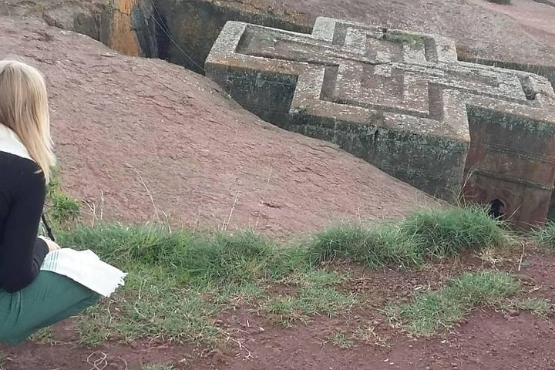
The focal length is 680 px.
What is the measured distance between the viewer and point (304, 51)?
28.0ft

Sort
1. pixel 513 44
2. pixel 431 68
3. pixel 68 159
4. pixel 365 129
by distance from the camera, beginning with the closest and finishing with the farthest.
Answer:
pixel 68 159
pixel 365 129
pixel 431 68
pixel 513 44

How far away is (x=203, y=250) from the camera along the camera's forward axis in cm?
372

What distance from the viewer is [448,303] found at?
351 cm

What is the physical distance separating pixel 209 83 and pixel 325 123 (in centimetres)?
151

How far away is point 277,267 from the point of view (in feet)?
12.2

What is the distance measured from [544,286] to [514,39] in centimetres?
886

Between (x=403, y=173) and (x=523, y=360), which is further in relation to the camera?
(x=403, y=173)

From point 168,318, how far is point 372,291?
3.69 ft

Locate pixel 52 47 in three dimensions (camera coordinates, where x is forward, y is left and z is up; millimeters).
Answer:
(7375, 2443, 1491)

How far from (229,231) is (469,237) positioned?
1.47m

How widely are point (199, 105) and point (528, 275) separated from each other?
13.1 ft

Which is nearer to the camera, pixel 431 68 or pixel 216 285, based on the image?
pixel 216 285

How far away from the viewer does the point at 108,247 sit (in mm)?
3658

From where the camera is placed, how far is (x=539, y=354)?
3.18m

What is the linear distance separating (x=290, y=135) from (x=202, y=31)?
456cm

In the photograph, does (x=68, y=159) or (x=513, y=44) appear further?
(x=513, y=44)

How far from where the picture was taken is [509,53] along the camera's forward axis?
11.0 m

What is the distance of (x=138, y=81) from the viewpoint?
7031 mm

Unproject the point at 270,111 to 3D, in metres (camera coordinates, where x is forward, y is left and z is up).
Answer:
(7.68, 0.07, 0.83)

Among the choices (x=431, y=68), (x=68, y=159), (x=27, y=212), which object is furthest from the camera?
(x=431, y=68)

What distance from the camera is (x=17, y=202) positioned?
2338 millimetres

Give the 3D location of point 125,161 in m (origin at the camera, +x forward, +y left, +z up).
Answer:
(5.38, 1.20, 0.19)
